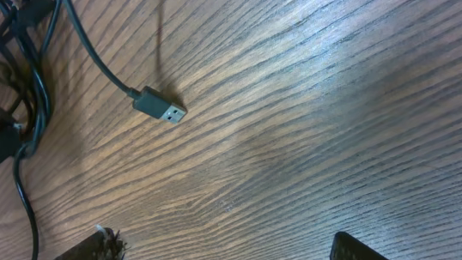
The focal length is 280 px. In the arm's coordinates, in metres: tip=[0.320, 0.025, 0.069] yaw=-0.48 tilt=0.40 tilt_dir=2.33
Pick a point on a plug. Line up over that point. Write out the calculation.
Plug: pixel (164, 110)
Going straight down, the gripper lands at: (279, 165)
Gap right in the image ≈ -0.071 m
Gap up in the image ≈ 0.030 m
Image right, in the arm's axes = (cos(yaw), sin(yaw)) = (cos(-0.48), sin(-0.48)) = (0.887, -0.462)
Image up, in the arm's axes = (-sin(yaw), cos(yaw)) = (0.462, 0.887)
Move = gap right * image right + gap up * image up = -0.071 * (0.887, -0.462) + 0.030 * (0.462, 0.887) = (-0.049, 0.059) m
Target = tip + move = (0.320, 0.025) + (-0.049, 0.059) = (0.271, 0.084) m
Distance to move = sqrt((-0.049)^2 + 0.059^2) = 0.077 m
Lined up before moving (within 0.02 m)? 0.077 >= 0.02, so no
